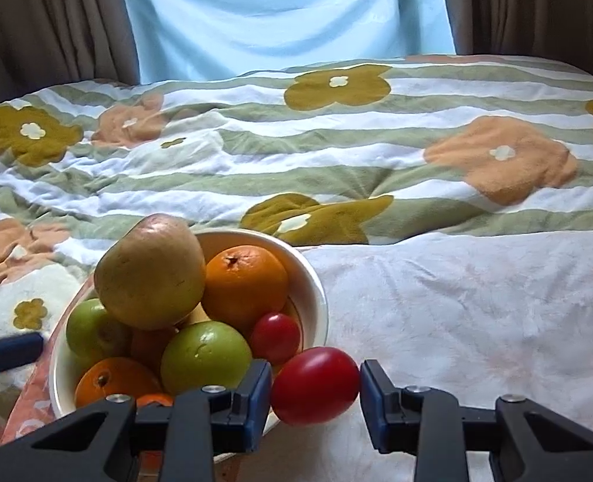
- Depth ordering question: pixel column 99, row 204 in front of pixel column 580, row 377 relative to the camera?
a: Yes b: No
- b
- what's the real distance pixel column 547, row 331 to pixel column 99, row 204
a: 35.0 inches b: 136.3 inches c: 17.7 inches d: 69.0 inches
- a
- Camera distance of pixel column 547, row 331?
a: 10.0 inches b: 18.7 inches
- a
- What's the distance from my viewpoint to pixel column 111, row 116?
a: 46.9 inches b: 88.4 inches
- a
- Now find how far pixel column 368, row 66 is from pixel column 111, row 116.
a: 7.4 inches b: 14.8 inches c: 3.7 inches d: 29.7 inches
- d
